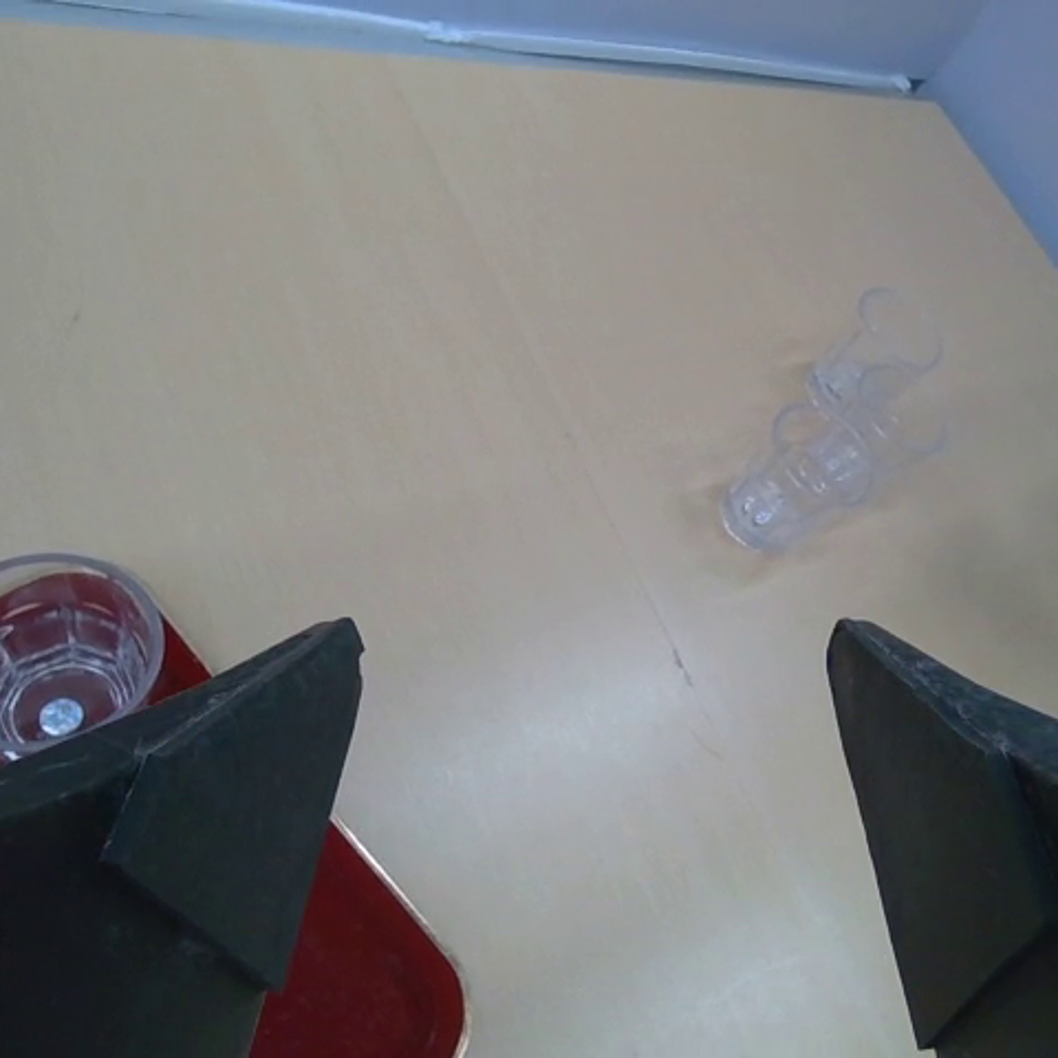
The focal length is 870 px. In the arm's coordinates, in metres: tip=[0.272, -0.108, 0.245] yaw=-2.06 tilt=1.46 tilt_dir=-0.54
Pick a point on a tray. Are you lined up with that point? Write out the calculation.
Tray: pixel (373, 990)
Where the gripper would land if it went straight down: (385, 873)
Gap right in the image ≈ 0.003 m
Gap up in the image ≈ -0.038 m
Image right, in the arm's axes = (cos(yaw), sin(yaw)) = (cos(-2.06), sin(-2.06)) = (-0.470, -0.883)
Image up, in the arm's axes = (-sin(yaw), cos(yaw)) = (0.883, -0.470)
Move = gap right × image right + gap up × image up = 0.003 × (-0.470, -0.883) + (-0.038) × (0.883, -0.470) = (-0.035, 0.015) m
Goal = tip + move = (0.272, -0.108) + (-0.035, 0.015) = (0.237, -0.093) m
Distance to move = √((-0.035)² + 0.015²) = 0.038 m
Lined up (within 0.02 m)? 0.038 ≥ 0.02, so no
